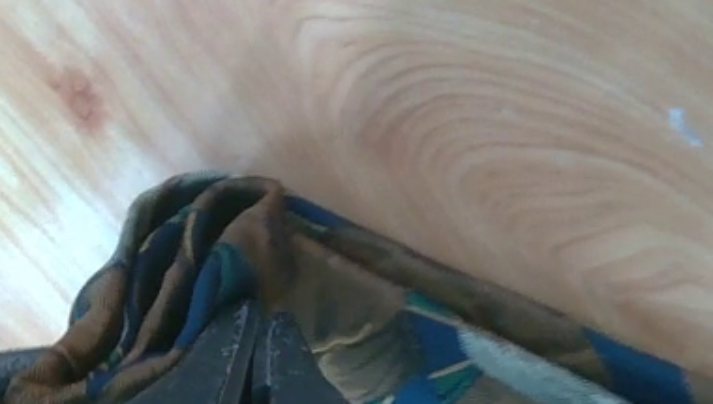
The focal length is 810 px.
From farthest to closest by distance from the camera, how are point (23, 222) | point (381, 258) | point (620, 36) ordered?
point (23, 222) → point (381, 258) → point (620, 36)

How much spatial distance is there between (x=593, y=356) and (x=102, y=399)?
0.271 feet

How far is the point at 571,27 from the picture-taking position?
13.0cm

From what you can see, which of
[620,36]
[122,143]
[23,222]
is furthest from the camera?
[23,222]

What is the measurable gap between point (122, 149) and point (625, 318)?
11.2cm

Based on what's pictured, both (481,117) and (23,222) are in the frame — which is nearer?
(481,117)

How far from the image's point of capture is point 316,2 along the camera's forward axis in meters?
0.149

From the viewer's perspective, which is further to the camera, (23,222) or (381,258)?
(23,222)

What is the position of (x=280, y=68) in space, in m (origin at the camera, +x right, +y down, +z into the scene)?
(-0.015, -0.026, 0.156)

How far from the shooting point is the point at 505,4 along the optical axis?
134 mm

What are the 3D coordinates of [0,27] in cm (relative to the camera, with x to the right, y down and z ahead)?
(-8.5, -4.2, 18.8)

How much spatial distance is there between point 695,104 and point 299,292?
0.077m

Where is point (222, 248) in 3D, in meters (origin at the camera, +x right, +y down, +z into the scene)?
(-0.024, 0.008, 0.143)

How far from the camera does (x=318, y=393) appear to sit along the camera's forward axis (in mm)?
98

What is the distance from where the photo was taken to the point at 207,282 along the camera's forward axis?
0.139 meters

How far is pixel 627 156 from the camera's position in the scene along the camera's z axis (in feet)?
0.435

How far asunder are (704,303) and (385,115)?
0.204 feet

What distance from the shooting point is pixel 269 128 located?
0.162 m

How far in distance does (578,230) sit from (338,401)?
0.061 metres

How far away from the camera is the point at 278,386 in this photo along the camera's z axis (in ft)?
0.326

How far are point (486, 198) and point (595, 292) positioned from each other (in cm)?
2.4

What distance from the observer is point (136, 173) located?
182mm

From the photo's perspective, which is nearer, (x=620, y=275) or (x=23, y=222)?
(x=620, y=275)
